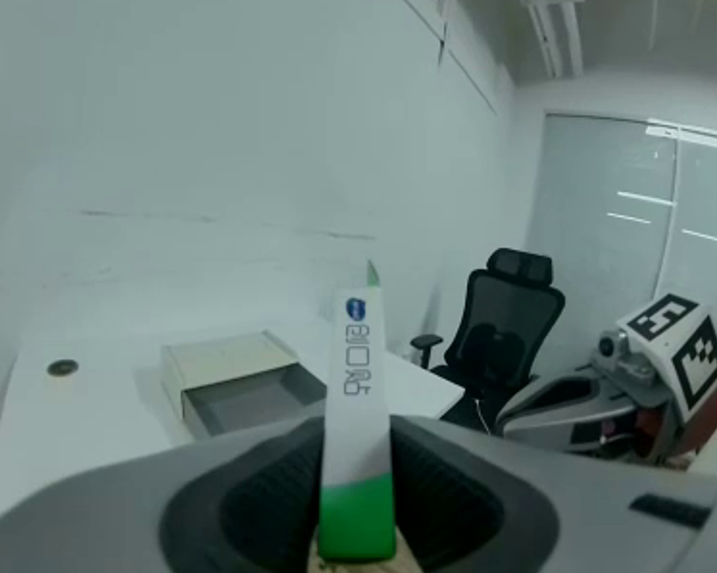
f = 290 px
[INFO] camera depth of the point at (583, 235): 5.7 ft.
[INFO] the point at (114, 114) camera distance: 1.4 ft.
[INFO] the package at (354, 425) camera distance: 0.3 ft.
